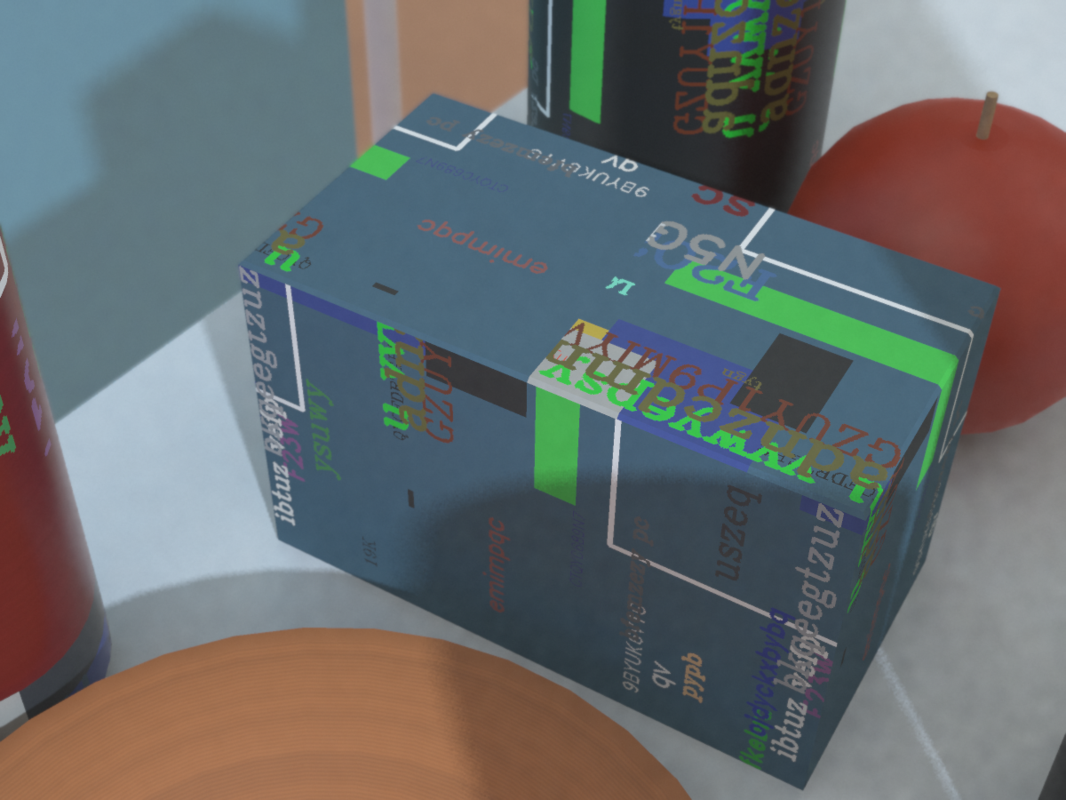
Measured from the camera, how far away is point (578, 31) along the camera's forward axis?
35.8 cm

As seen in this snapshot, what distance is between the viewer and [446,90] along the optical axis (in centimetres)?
180.0

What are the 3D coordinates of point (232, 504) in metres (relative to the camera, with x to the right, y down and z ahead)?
(-0.066, 0.023, 0.357)

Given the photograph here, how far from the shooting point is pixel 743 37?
1.144 ft

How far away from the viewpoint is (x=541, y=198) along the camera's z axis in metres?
0.310

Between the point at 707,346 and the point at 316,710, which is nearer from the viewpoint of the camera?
the point at 707,346

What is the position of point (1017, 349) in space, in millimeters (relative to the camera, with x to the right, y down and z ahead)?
(99, -10, 331)

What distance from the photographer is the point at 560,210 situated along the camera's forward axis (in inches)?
12.09

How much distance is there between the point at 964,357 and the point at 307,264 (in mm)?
118

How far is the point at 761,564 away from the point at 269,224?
636mm

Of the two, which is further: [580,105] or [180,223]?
[180,223]

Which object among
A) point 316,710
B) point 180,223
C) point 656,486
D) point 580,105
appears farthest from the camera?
point 180,223

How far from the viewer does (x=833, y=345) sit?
0.281 metres

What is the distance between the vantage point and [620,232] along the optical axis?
303 millimetres

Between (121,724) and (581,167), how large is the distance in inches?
5.34

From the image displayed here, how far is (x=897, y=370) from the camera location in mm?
276

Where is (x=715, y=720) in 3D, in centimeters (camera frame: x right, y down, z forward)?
(3.4, 6.0, 30.6)

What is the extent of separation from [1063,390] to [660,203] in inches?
4.07

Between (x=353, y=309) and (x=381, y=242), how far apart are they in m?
0.019

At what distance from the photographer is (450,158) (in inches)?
12.55

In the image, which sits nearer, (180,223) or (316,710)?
(316,710)

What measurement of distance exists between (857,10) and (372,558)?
0.271 m

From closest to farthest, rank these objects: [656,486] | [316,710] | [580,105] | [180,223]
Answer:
1. [656,486]
2. [316,710]
3. [580,105]
4. [180,223]
